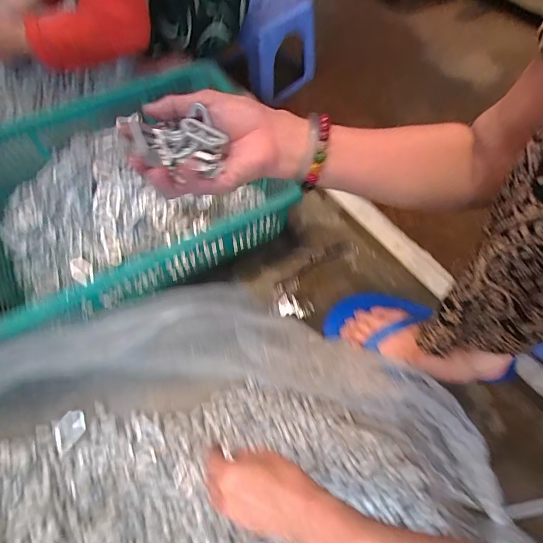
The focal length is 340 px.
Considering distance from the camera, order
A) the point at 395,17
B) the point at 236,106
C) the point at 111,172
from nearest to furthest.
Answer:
the point at 236,106 → the point at 111,172 → the point at 395,17

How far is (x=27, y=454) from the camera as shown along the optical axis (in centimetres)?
40.8

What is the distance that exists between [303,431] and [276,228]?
31.2 centimetres

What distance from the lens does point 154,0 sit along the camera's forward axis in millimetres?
544

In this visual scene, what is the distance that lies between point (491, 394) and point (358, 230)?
1.020 ft

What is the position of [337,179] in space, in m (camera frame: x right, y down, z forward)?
(0.061, -0.085, 0.314)

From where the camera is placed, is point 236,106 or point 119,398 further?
point 119,398

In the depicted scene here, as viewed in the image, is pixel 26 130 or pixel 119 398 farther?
pixel 26 130

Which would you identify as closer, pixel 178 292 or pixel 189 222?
pixel 178 292

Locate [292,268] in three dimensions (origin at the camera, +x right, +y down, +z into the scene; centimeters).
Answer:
(3.5, -0.4, 55.0)

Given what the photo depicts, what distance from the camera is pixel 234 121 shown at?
28.5cm

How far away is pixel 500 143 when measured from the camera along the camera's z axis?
28.0 cm

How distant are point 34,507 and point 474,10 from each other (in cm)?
172.5

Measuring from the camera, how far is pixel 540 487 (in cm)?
40.6

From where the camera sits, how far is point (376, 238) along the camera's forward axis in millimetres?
593

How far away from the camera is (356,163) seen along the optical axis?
309 millimetres

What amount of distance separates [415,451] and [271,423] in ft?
0.590

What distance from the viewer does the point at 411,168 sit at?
315 millimetres

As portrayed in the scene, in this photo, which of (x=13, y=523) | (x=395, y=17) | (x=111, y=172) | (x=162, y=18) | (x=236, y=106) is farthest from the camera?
(x=395, y=17)

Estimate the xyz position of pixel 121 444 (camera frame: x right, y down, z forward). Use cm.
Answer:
(-18.6, 21.5, 41.9)

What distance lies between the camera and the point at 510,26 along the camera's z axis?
3.697ft

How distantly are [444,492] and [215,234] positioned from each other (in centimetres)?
45.6

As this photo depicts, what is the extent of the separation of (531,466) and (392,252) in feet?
1.104
